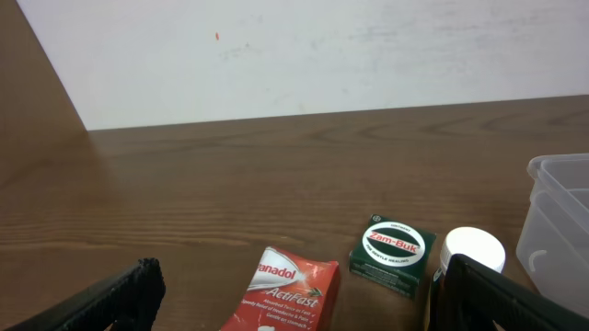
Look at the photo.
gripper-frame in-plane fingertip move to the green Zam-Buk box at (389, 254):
85 mm right, 117 mm down
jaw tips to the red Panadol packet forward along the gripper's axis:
90 mm
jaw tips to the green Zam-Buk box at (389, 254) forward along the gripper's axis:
135 mm
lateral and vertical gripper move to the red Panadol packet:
4 mm left, 120 mm down
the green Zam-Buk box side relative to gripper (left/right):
Right
